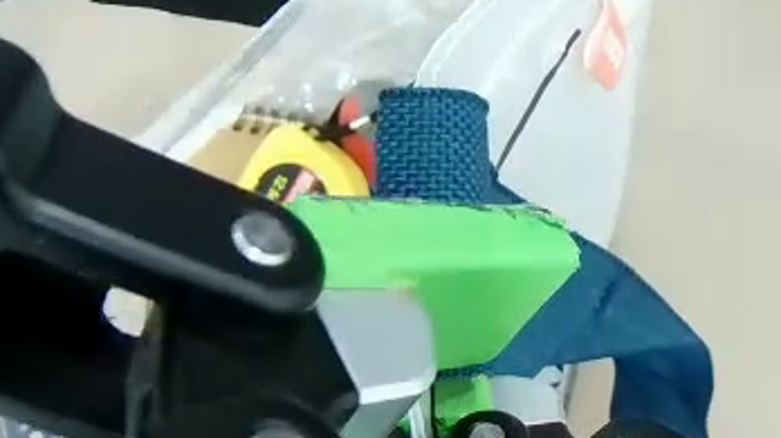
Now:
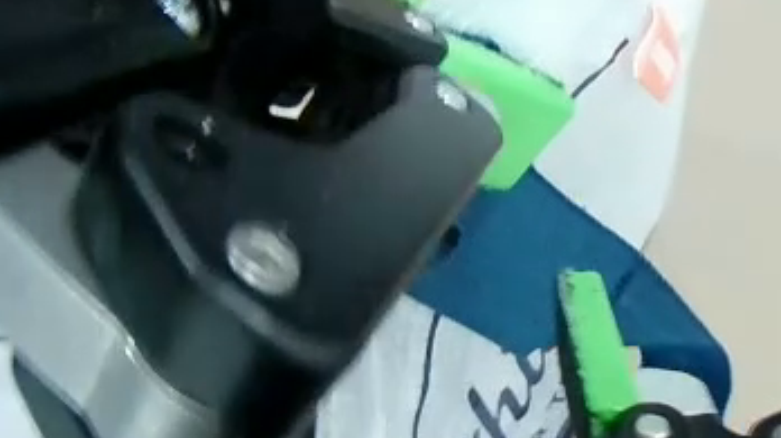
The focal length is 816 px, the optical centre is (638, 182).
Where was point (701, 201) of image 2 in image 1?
[683, 199]
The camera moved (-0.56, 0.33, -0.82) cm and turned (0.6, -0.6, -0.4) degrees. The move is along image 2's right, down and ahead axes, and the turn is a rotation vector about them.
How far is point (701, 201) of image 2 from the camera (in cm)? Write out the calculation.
In image 1: (683, 199)
Lens distortion: small
Corrected for the turn = (683, 199) rotated by (-0.6, 0.6, 0.4) degrees = (691, 208)
Shift in x = 691 - 701 = -10 px
Pixels from centre = 691 - 638 = 53 px
Depth = (focal length * move right - pixels from centre * move ahead) / shift = (816 * (-0.56) - 53 * (-0.82)) / (-10) = (-456.96 - (-43.46)) / (-10) = -413.5 / (-10) = 41.4 cm
